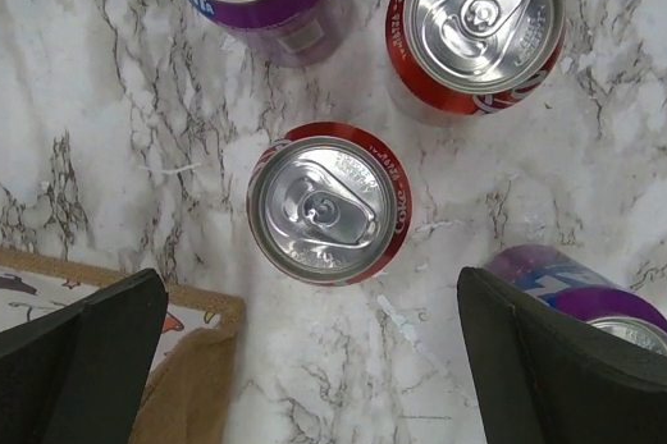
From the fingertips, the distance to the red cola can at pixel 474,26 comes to 4 inches.
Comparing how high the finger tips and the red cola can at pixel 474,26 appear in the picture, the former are lower.
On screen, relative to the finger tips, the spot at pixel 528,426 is lower.
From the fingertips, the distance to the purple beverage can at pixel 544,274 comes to 5 inches.
